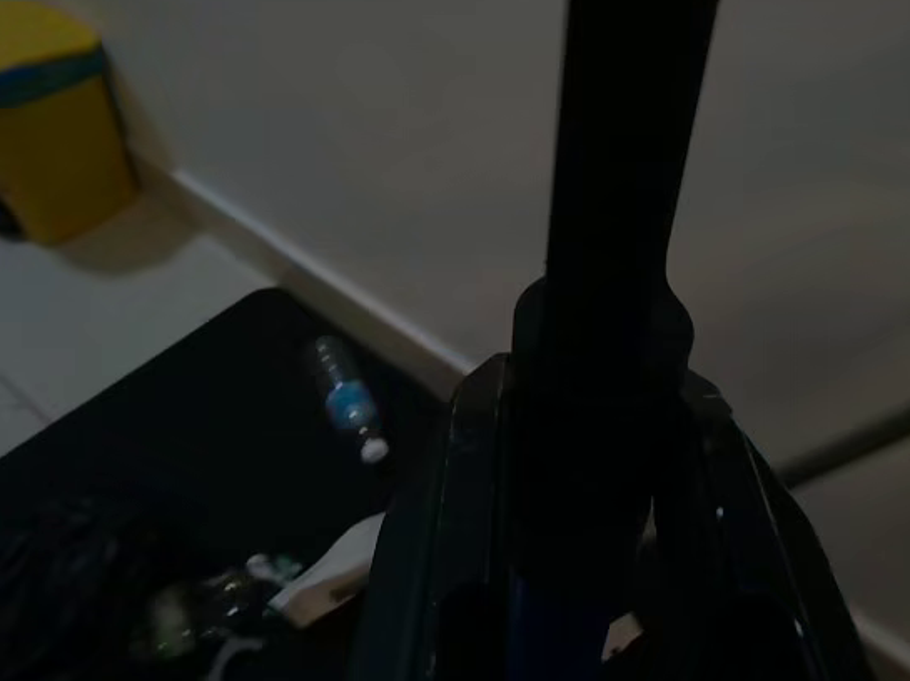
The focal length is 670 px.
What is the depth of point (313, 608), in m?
0.668
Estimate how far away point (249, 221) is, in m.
0.962
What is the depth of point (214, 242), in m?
1.062
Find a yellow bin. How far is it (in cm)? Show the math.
Pixel: (64, 177)
Edge pixels: (65, 15), (65, 239)
Size in pixels = 239 - 15 = 224 px
Physical size ≈ 32.5 cm
Depth = focal length · physical size / size in pixels = 670 · 32.5 / 224 = 97.2 cm
